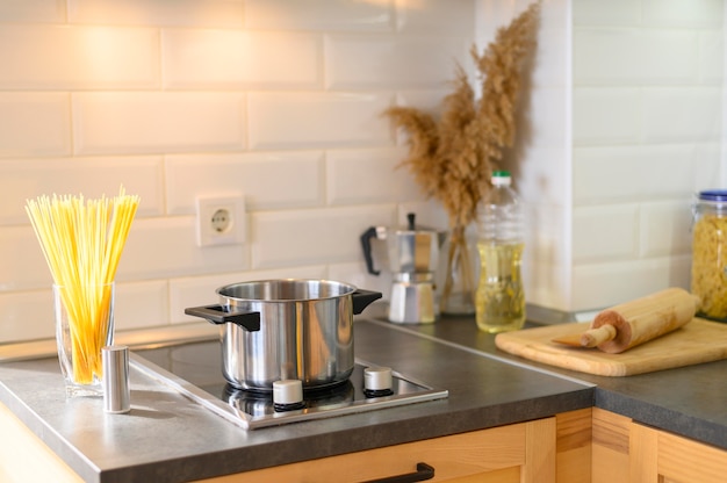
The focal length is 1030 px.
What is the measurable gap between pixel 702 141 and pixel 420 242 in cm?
64

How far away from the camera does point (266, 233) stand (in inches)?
76.3

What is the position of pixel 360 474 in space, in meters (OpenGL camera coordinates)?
(0.00, -0.29, -1.29)

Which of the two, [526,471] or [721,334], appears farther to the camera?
[721,334]

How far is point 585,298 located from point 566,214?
0.17 meters

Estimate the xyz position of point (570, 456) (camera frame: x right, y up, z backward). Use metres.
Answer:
(0.30, -0.31, -1.49)

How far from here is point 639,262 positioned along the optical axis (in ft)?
6.79

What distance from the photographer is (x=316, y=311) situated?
142 cm

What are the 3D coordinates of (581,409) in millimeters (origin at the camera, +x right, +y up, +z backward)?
(312, -240, -1481)

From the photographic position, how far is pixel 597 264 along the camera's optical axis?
6.61ft

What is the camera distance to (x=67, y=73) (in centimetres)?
173

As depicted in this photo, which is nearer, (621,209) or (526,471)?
(526,471)

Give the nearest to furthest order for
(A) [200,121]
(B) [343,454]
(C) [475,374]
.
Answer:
(B) [343,454] → (C) [475,374] → (A) [200,121]

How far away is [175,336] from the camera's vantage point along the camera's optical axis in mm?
1823

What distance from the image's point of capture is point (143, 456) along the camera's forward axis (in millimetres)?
1174

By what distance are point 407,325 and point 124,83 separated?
68 cm

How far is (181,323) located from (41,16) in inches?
22.8

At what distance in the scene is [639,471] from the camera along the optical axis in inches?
55.5

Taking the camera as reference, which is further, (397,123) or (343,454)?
(397,123)

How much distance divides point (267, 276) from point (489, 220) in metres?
0.45

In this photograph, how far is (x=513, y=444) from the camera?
142 cm

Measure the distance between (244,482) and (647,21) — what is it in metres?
1.29

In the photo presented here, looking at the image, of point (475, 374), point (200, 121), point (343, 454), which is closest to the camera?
point (343, 454)
